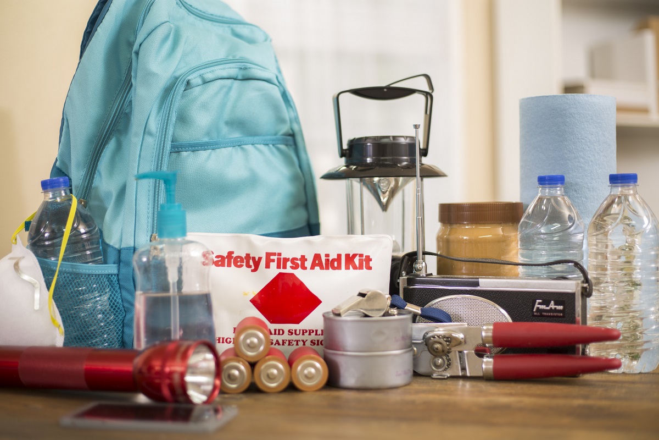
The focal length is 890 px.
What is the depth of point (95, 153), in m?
1.005
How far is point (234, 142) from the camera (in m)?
1.029
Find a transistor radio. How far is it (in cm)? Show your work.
Pixel: (493, 293)
Endpoints: (392, 270), (584, 313)
Apparent span = sqrt((584 - 392)^2 + (313 - 270)^2) = 197 px
True span: about 19.3 cm
Distance from the camera = focal length * true span / apparent span = 890 * 19.3 / 197 = 87.2 cm
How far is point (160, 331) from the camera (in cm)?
82.7
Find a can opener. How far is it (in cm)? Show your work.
Pixel: (479, 340)
Endpoints: (415, 350), (617, 359)
Apparent span = sqrt((617 - 415)^2 + (359 - 350)^2) = 202 px
True span: about 19.0 cm
Distance from the camera = focal length * true span / apparent span = 890 * 19.0 / 202 = 83.7 cm
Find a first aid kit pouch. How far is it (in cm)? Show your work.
Pixel: (290, 282)
Endpoints: (211, 294), (389, 267)
Apparent span = sqrt((389 - 211)^2 + (294 - 267)^2) = 180 px
True span: about 18.1 cm
Distance from the camera = focal length * true span / apparent span = 890 * 18.1 / 180 = 89.5 cm
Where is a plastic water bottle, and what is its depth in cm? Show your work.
Pixel: (75, 280)
Endpoints: (46, 179), (101, 347)
Apparent span = sqrt((101 - 46)^2 + (347 - 179)^2) = 177 px
True span: about 18.6 cm
Distance from the camera = focal length * true span / apparent span = 890 * 18.6 / 177 = 93.5 cm
